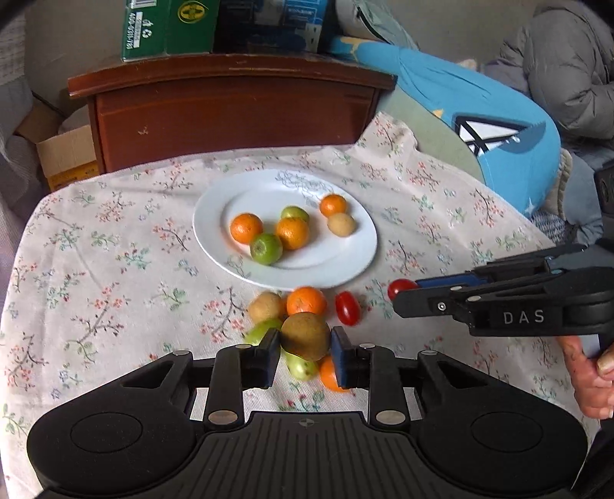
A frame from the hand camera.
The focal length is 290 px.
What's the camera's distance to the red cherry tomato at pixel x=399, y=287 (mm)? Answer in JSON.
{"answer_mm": 192}
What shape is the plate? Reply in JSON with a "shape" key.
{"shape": "round"}
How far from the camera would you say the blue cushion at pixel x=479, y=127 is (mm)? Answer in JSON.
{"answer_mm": 305}
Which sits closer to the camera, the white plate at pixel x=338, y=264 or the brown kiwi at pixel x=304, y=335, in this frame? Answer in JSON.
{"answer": "brown kiwi"}
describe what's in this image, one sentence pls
A black gripper holds a small brownish round item over a floral cloth, with more small orange, green, red and brown fruit-like items around and on a pale plate, and a second black gripper reaching in from the right.
